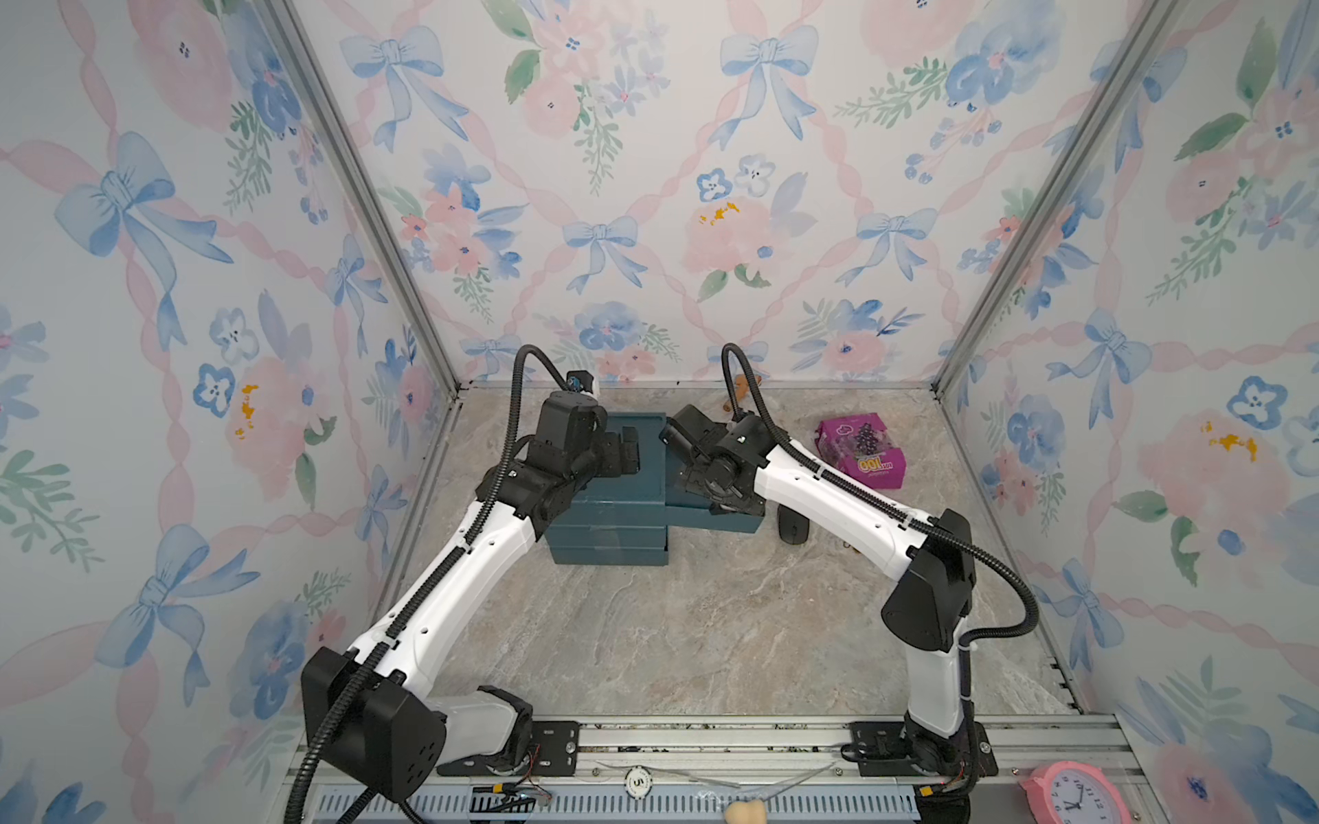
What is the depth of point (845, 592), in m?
0.918
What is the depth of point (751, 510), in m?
0.774
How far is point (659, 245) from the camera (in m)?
1.002
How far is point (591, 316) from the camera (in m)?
1.132
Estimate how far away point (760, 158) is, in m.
0.883
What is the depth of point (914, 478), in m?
1.070
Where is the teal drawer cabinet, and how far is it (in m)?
(615, 522), 0.819 m
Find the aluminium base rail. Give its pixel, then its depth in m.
(806, 756), 0.765 m
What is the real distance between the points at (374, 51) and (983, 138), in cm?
96.1
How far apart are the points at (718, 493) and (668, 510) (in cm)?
14.7
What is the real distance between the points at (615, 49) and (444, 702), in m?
0.905
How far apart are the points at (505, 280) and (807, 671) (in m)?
0.925
